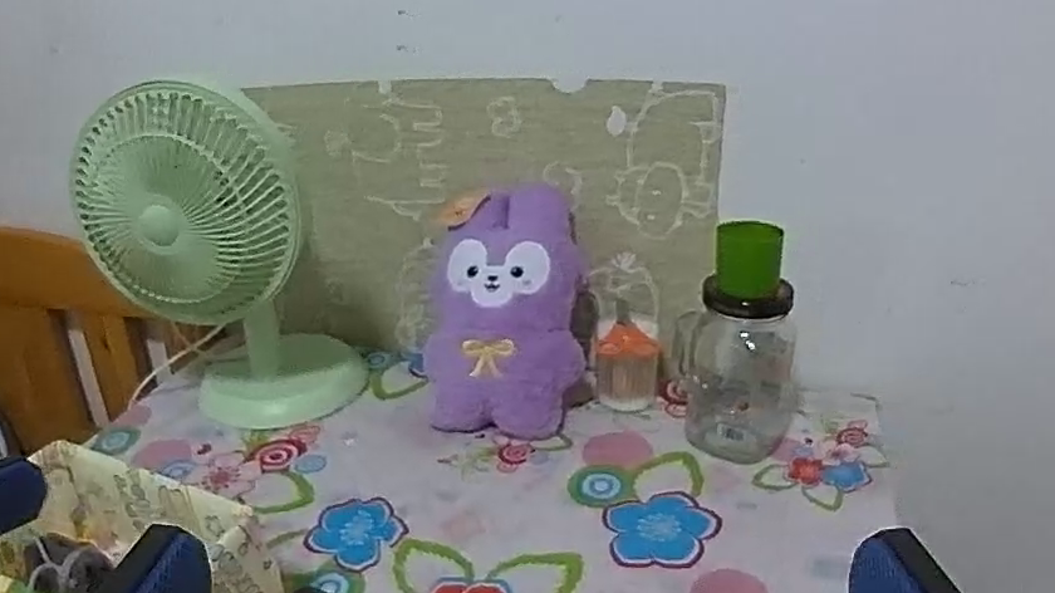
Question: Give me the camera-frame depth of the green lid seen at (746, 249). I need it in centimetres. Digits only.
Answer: 55.2

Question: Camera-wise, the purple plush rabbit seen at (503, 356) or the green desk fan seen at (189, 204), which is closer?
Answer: green desk fan

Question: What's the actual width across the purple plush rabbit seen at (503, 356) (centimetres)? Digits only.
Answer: 11.7

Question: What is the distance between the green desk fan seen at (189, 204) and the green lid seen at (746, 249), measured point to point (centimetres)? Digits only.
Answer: 42.5

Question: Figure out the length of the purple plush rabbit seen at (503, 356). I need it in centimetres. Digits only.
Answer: 21.8

